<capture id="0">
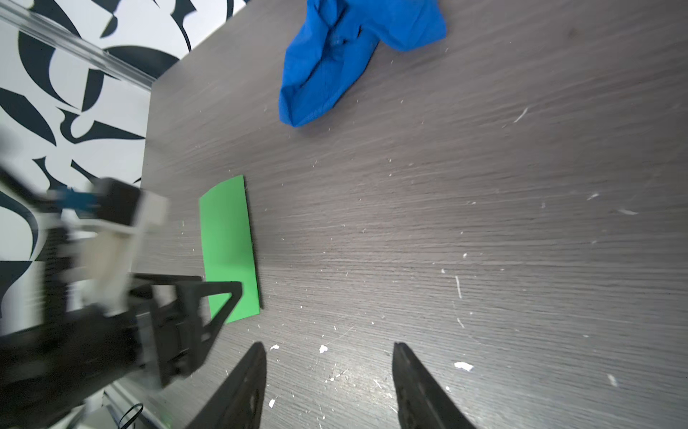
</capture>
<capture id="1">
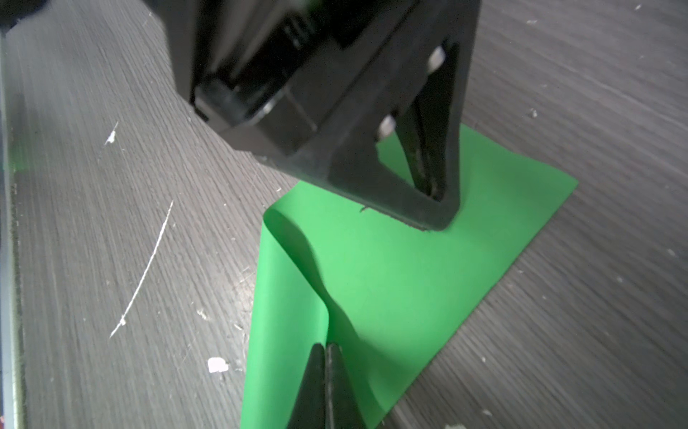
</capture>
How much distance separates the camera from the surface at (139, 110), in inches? 7.5 inches.
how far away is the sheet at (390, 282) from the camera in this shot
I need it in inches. 4.0 inches.
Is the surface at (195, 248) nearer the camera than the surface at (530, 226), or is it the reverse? The surface at (530, 226).
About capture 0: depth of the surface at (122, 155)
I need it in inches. 25.4 inches.
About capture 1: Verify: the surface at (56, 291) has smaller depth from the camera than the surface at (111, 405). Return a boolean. False
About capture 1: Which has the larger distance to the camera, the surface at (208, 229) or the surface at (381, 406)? The surface at (208, 229).
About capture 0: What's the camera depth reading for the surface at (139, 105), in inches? 26.6 inches.
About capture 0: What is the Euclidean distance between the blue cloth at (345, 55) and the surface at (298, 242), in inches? 8.1 inches.
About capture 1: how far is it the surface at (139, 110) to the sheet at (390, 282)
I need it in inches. 8.9 inches.
